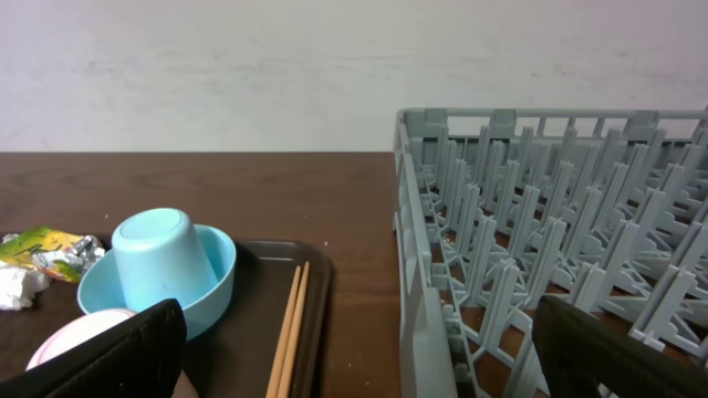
In the wrist camera view, aligning the jaws with the shallow black tray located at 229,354 takes a move of 9 centimeters to the left and 15 centimeters down.
Centering the tool tip on the blue bowl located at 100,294 calls for a sideways translation of 20 centimeters to the left.
With respect to the fingers, the light-blue cup located at 166,271 is located on the left.
Looking down the gripper's axis, the fingertips are behind the light-blue cup located at 166,271 by 15 centimeters.
